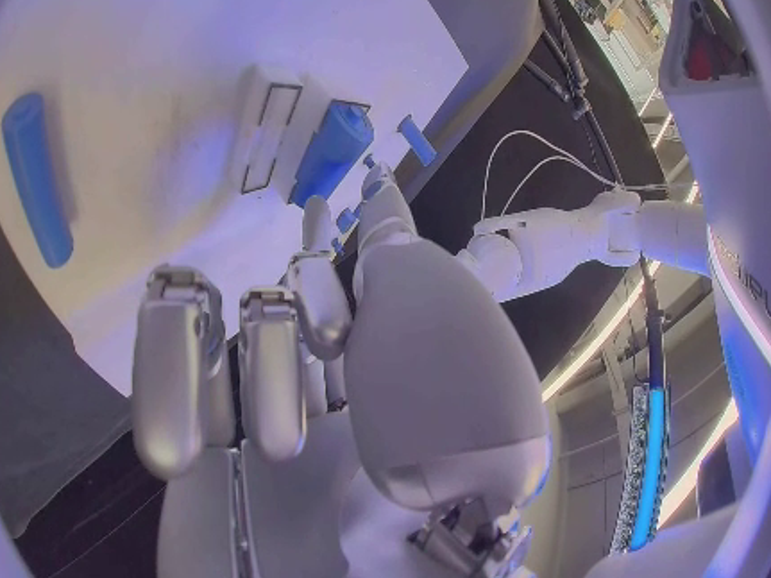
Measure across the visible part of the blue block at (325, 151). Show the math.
Physical span ≈ 2.5 cm
Opposite edges: (310, 143), (351, 165)
Span in the image = √((351 − 310)² + (165 − 143)²) = 47 px
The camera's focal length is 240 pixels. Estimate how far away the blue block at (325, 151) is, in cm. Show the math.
Distance from the camera = focal length × physical span ÷ span in the image = 240 × 2.5 ÷ 47 = 12.8 cm
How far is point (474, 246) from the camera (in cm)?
33.4
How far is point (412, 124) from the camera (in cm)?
22.0
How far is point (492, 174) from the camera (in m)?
0.657
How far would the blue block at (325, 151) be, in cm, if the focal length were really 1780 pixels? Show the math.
Distance from the camera = focal length × physical span ÷ span in the image = 1780 × 2.5 ÷ 47 = 94.7 cm
